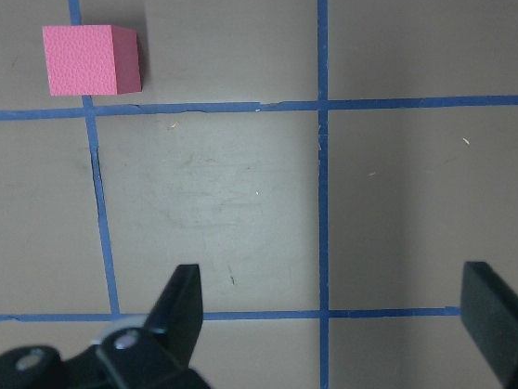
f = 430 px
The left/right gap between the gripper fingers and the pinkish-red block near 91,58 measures 196mm to the left.
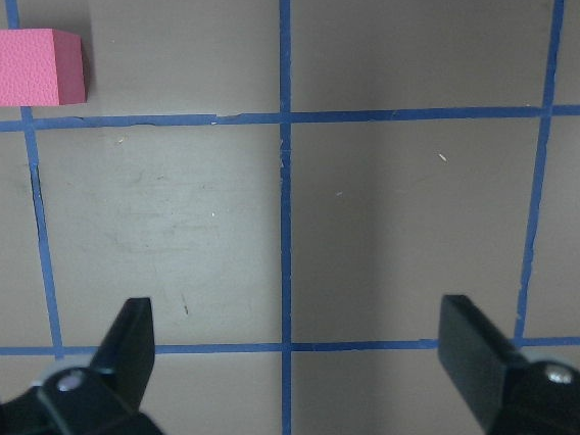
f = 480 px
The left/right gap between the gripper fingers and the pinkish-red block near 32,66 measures 197mm to the left.
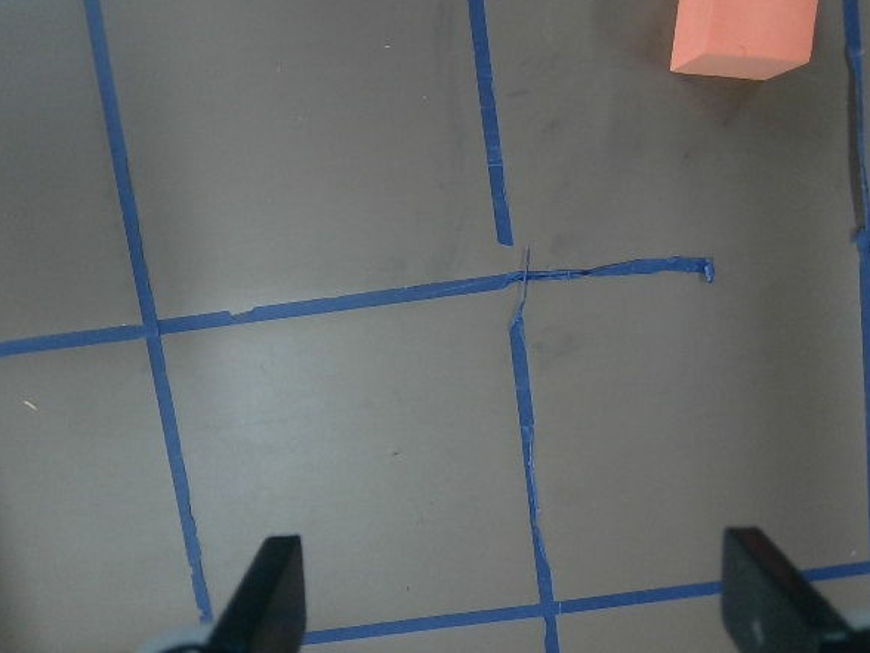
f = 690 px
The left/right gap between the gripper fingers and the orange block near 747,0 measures 147mm to the right.
